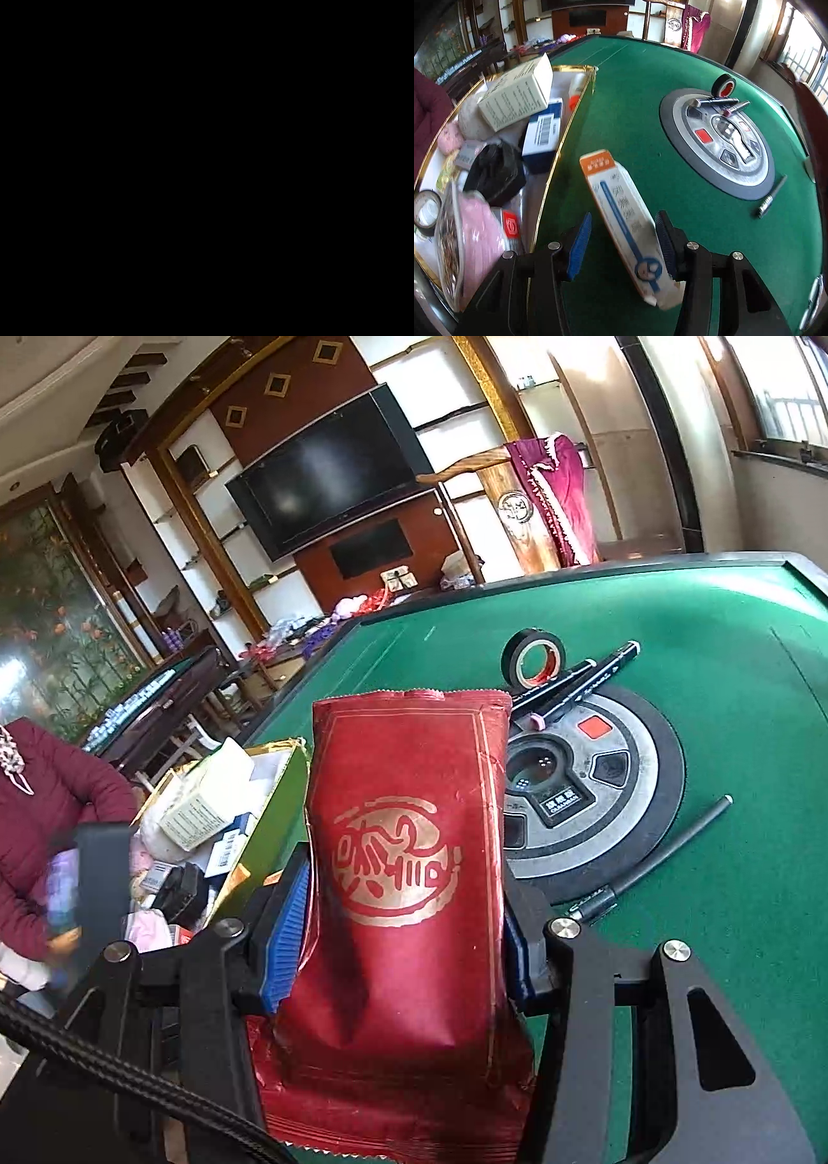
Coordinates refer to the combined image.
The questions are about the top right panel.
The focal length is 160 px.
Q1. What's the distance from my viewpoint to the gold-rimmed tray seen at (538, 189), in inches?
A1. roughly 4.9 inches

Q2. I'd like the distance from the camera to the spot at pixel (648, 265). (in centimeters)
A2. roughly 9.2 centimeters

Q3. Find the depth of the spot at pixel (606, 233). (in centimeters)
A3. roughly 11.8 centimeters

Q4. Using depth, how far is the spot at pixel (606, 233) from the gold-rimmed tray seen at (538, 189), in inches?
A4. roughly 2.7 inches

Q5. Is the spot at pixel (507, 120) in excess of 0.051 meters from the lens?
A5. yes

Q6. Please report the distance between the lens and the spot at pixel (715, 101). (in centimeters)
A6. roughly 21.6 centimeters

